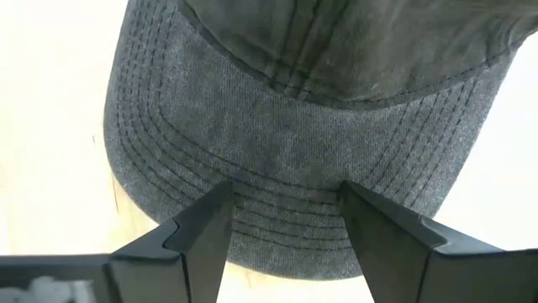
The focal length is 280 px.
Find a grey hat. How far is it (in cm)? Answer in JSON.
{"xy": [287, 97], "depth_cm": 9.6}
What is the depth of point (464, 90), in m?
0.10
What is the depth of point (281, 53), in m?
0.09
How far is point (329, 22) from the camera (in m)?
0.08
